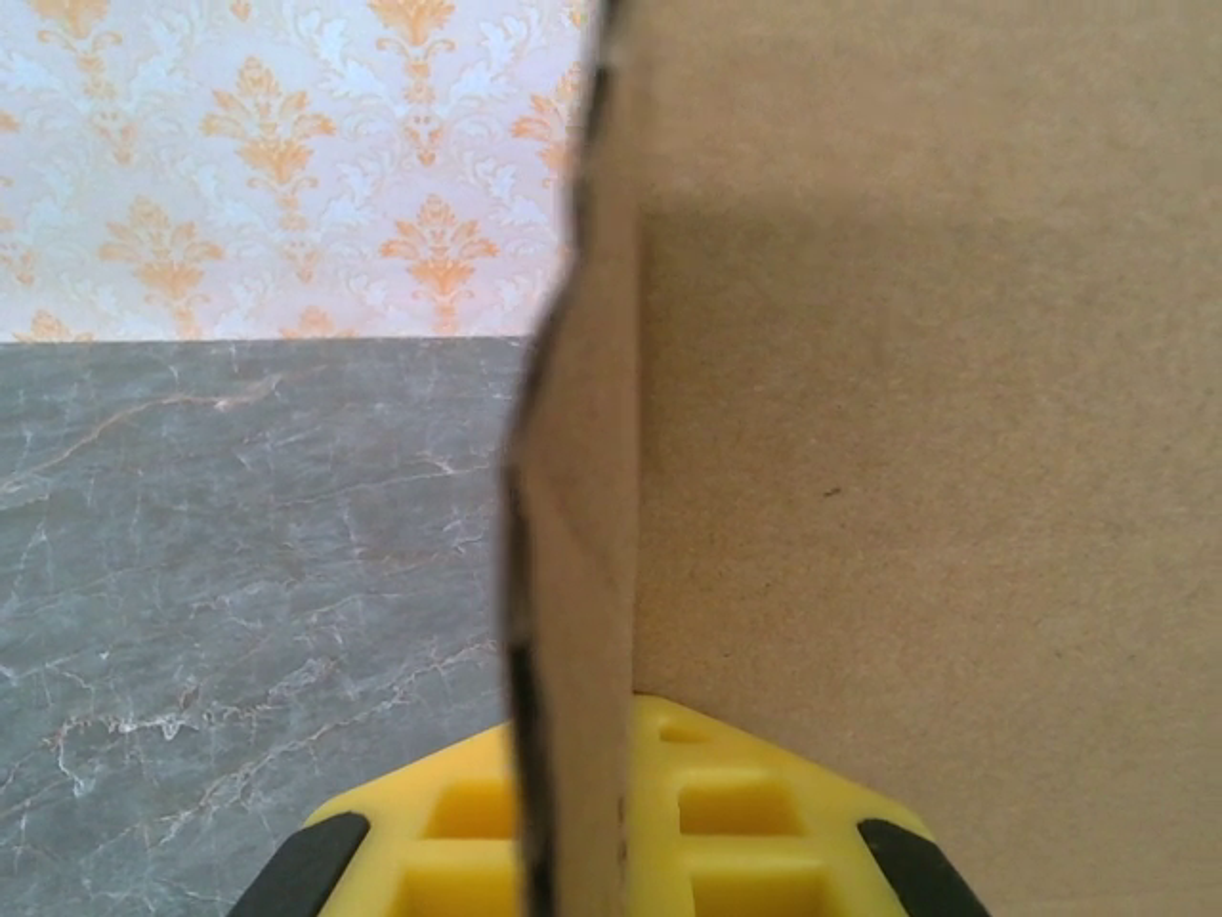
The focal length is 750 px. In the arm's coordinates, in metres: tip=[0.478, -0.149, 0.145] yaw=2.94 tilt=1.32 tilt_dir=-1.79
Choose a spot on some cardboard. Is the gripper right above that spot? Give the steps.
Cardboard: at (892, 281)
Spot straight below the gripper: below the picture
Gap right in the picture ≈ 0.034 m
Gap up in the picture ≈ 0.043 m
Picture right, in the arm's axes = (cos(yaw), sin(yaw)) = (cos(2.94), sin(2.94)) = (-0.980, 0.200)
Picture up, in the arm's axes = (-sin(yaw), cos(yaw)) = (-0.200, -0.980)
Move = gap right × picture right + gap up × picture up = 0.034 × (-0.980, 0.200) + 0.043 × (-0.200, -0.980) = (-0.042, -0.035) m
New position = tip + move = (0.478, -0.149) + (-0.042, -0.035) = (0.436, -0.184) m
Length of the move = √((-0.042)² + (-0.035)²) = 0.055 m
Lined up (within 0.02 m)? 0.055 ≥ 0.02, so no
